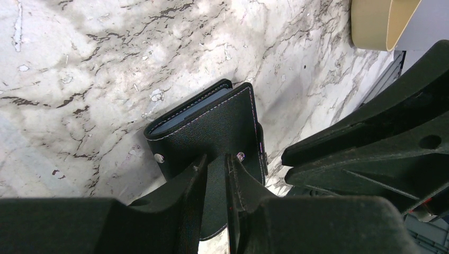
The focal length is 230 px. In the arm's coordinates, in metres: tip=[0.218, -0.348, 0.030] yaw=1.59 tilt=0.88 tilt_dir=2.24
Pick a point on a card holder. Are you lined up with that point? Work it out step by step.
Card holder: at (218, 129)
Spot straight below the gripper: (210, 156)
Gap right in the image ≈ 0.007 m
Gap up in the image ≈ 0.017 m
Image right, in the arm's axes = (cos(yaw), sin(yaw)) = (cos(1.59), sin(1.59)) = (-0.019, 1.000)
Image up, in the arm's axes = (-sin(yaw), cos(yaw)) = (-1.000, -0.019)
Move = gap right × image right + gap up × image up = 0.007 × (-0.019, 1.000) + 0.017 × (-1.000, -0.019) = (-0.017, 0.007) m
New position = tip + move = (0.218, -0.348) + (-0.017, 0.007) = (0.201, -0.341) m
Distance to move = √((-0.017)² + 0.007²) = 0.018 m
Lined up (within 0.02 m)? 0.018 < 0.02, so yes
